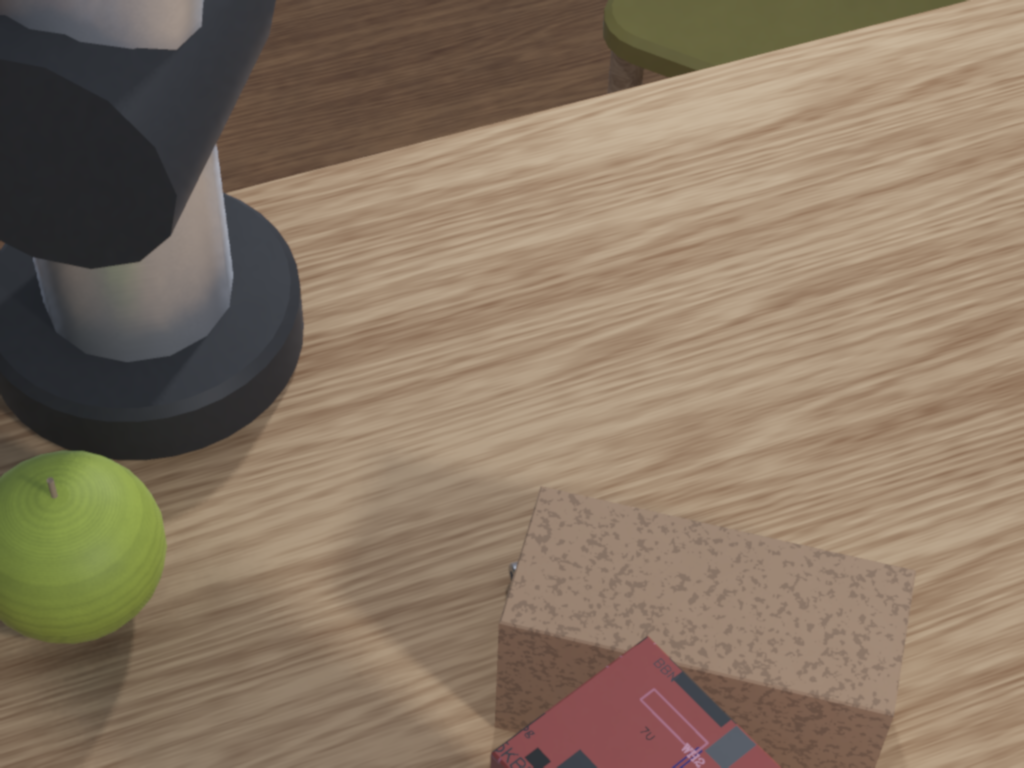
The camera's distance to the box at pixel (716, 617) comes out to 70.0 cm.
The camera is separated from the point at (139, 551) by 74.3 cm.
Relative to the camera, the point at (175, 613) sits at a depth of 78.6 cm.
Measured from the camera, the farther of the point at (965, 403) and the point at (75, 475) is the point at (965, 403).
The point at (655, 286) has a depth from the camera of 90.1 cm.
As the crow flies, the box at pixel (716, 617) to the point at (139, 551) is 21.9 cm.
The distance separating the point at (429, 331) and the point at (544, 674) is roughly 21.5 cm.
